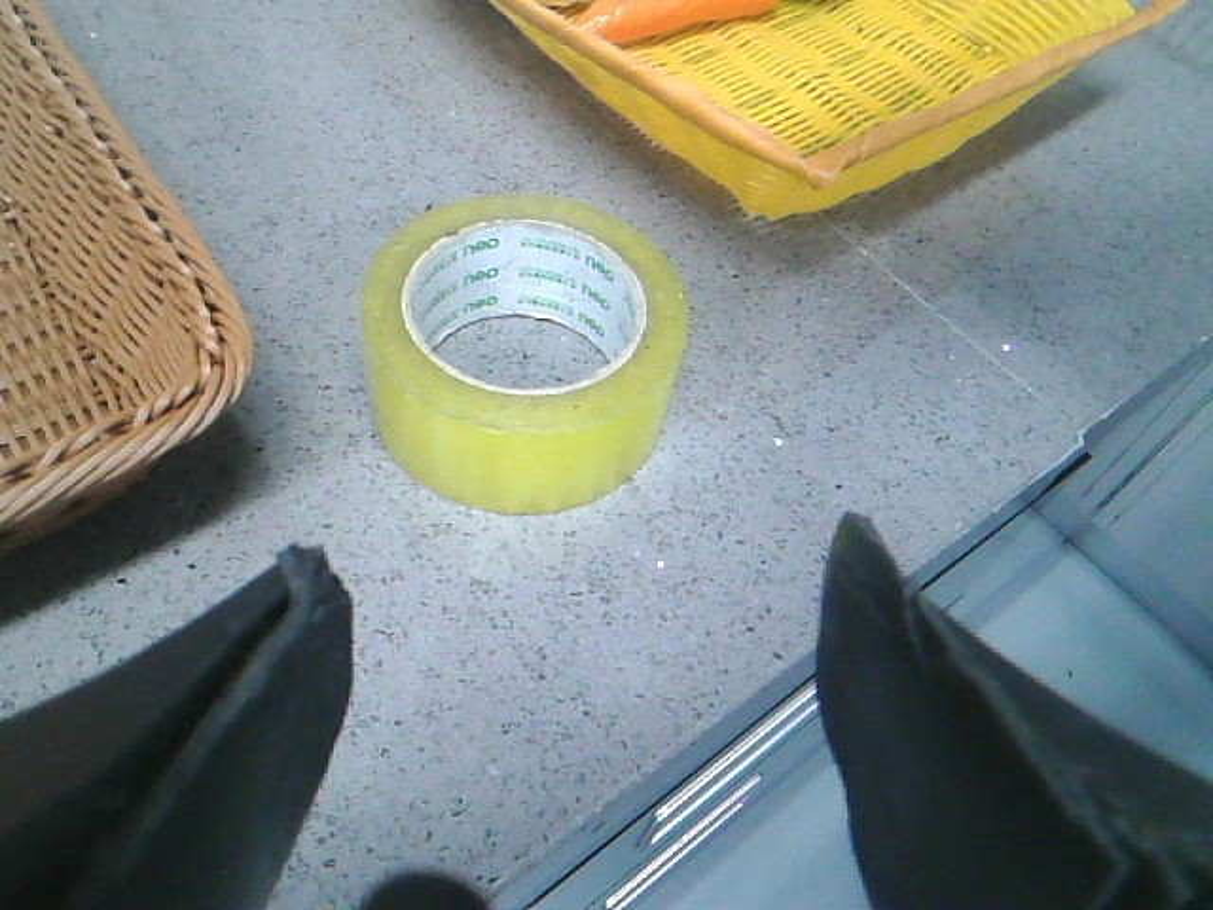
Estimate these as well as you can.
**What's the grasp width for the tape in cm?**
10.1

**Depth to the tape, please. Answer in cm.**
34.9

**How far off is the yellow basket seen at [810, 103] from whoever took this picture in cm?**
46.5

